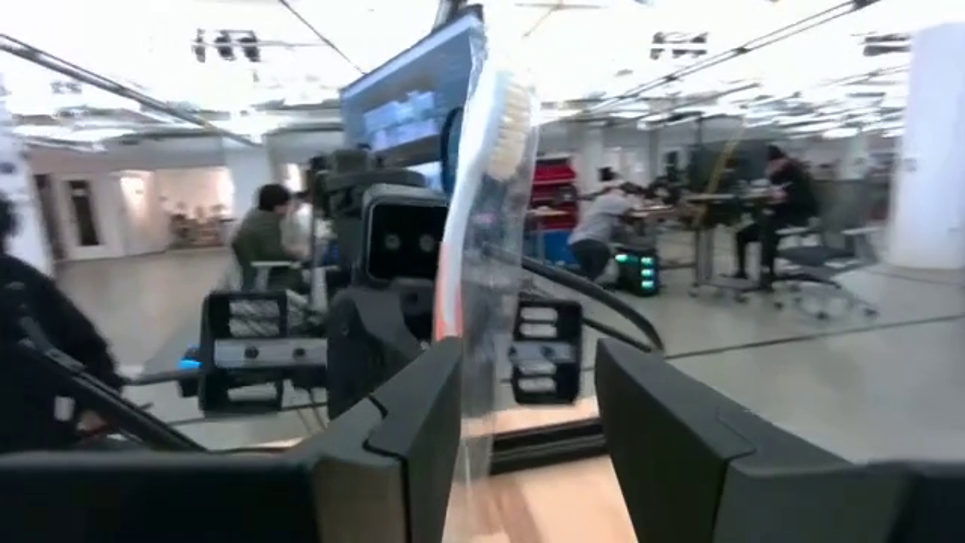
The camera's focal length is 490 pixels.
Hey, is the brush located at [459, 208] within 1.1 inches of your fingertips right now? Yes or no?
No.

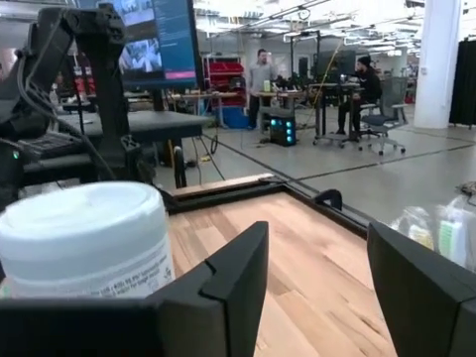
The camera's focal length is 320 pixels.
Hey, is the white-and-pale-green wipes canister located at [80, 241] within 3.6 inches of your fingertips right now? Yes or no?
No.

